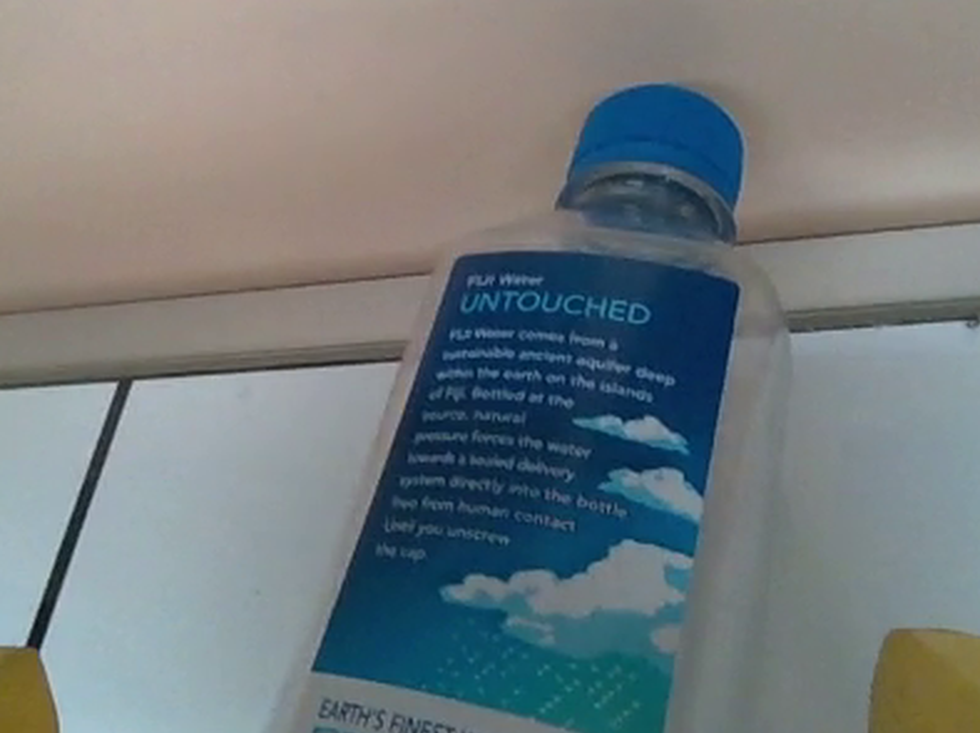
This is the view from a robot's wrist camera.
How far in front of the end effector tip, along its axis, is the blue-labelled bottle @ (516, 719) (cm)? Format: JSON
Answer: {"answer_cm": 0.5}
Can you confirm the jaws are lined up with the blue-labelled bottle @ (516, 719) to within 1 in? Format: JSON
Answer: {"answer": true}
